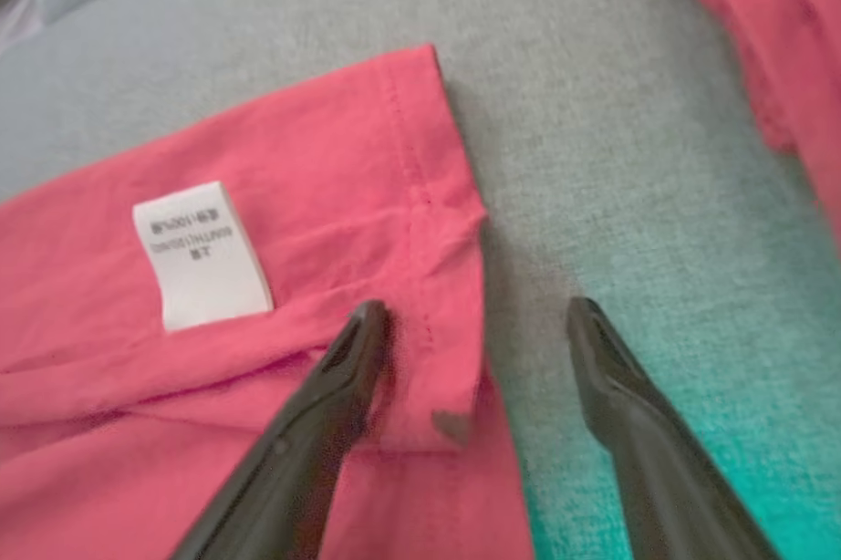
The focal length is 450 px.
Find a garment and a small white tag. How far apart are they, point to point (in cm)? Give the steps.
Garment: at (117, 409), depth ≈ 10.8 cm
Small white tag: at (210, 276), depth ≈ 10.5 cm
Difference in the image plane ≈ 4.1 cm
Depth difference = 10.8 - 10.5 = 0.3 cm
Total distance = √(difference in the image plane² + depth difference²) = √(4.1² + 0.3²) = 4.1 cm
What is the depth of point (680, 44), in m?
0.121
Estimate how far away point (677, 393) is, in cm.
8.8
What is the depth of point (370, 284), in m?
0.105
